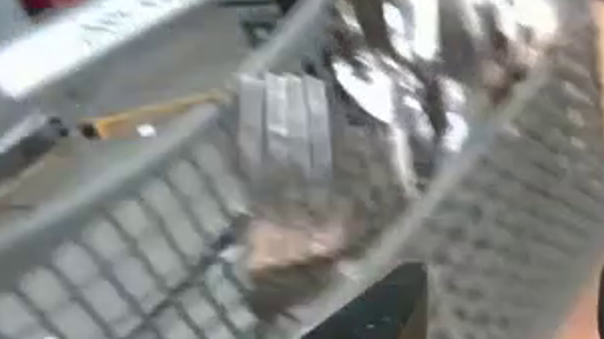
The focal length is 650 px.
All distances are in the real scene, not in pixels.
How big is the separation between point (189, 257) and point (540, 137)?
0.137 metres

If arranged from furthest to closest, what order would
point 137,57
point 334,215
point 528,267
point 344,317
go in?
point 528,267, point 137,57, point 334,215, point 344,317

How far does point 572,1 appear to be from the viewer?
8.27 inches

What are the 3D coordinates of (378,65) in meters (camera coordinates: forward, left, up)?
(0.256, -0.031, 0.041)

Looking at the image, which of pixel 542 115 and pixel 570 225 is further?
pixel 570 225

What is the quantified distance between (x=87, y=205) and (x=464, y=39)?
0.444 ft

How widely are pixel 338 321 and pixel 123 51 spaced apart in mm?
158

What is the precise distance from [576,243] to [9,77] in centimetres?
22.6

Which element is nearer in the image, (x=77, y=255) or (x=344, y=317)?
(x=344, y=317)

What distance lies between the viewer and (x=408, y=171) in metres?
0.255

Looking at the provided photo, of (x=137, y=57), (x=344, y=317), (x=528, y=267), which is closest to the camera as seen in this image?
(x=344, y=317)

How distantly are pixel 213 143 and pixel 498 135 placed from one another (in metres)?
0.101

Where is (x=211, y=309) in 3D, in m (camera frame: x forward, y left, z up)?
(0.255, 0.033, -0.053)

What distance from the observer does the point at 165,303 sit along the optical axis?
24.2cm

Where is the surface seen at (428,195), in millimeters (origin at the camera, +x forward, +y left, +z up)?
(196, -39, -8)

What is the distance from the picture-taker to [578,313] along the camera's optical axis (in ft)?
0.949

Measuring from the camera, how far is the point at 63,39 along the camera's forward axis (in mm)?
210

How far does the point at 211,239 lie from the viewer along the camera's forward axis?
24.9 centimetres

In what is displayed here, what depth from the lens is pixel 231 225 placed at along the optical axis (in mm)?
253

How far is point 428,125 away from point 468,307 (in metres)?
0.072

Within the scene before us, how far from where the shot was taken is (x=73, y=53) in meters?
0.211

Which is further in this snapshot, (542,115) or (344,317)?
(542,115)

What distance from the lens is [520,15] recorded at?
22.1 centimetres
